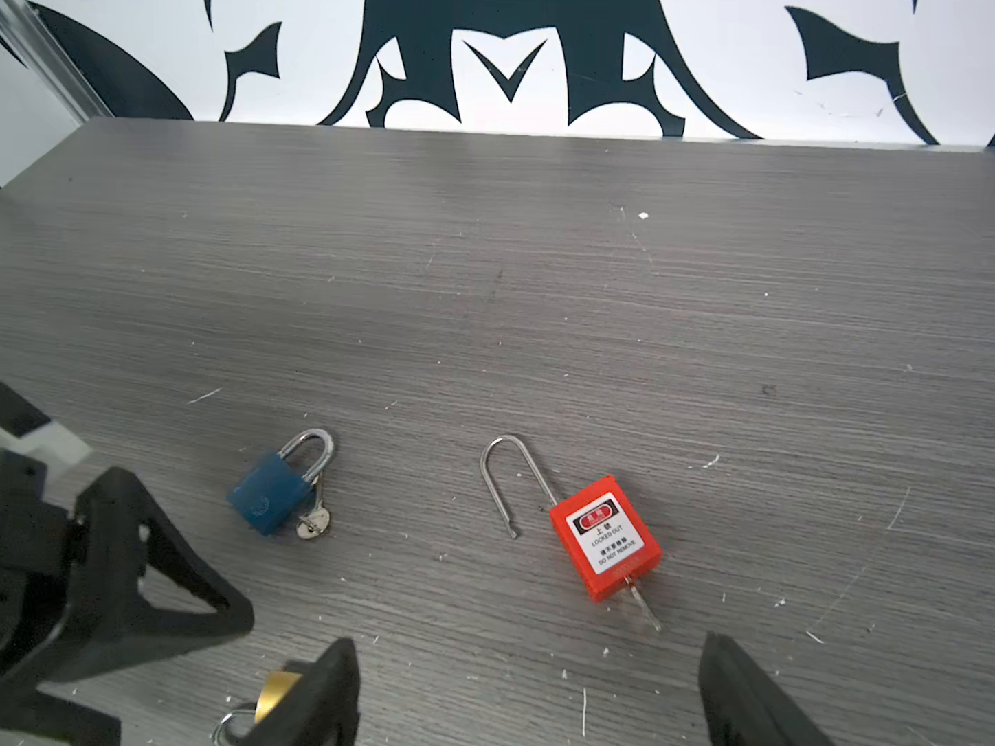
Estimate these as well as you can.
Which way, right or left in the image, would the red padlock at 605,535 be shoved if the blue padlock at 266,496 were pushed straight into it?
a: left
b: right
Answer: b
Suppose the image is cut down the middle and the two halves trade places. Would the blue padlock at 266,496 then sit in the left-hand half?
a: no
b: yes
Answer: a
